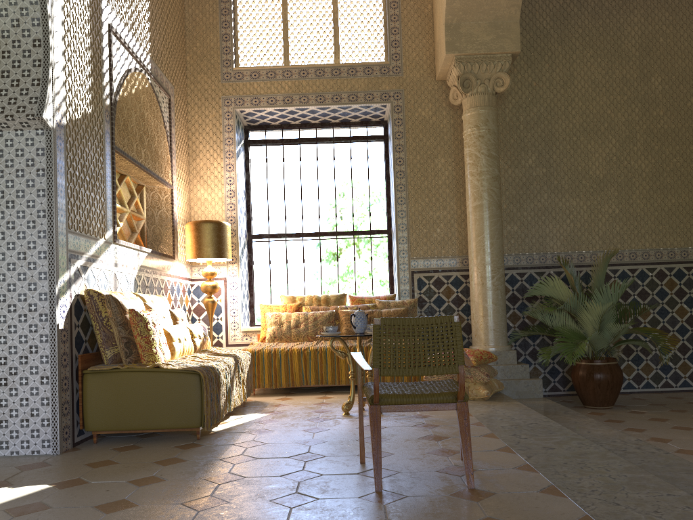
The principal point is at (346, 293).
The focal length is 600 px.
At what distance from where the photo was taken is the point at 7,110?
5604 millimetres

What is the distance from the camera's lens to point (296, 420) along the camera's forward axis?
23.2 feet

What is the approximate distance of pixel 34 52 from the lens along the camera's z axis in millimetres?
5742

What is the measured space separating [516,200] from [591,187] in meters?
1.37

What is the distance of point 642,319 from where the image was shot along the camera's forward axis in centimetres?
1062

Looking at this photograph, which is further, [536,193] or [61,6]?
[536,193]

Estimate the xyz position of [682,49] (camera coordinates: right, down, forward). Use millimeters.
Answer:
(6036, -4376, 10764)

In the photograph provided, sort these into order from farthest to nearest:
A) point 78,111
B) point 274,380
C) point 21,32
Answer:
point 274,380 → point 78,111 → point 21,32

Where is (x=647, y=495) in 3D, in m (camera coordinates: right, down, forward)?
(1.96, 1.31, 3.89)

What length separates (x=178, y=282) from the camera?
984 cm

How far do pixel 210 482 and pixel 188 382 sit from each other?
1.68m

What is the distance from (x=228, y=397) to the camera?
7029mm

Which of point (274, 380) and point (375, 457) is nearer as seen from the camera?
point (375, 457)

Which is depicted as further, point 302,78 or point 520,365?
point 302,78

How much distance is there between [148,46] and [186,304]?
410 centimetres

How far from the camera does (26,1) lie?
571 cm

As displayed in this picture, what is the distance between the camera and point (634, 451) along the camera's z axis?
19.0 ft

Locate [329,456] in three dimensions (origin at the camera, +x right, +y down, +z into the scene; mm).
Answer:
(-151, 1423, 5249)

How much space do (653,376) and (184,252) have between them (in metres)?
8.49

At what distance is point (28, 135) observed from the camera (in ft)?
18.8

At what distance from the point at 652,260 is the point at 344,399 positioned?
6218 mm

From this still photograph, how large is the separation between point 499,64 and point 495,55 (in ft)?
0.53

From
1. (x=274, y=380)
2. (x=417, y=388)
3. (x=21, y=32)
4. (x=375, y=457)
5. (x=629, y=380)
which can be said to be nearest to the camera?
(x=375, y=457)
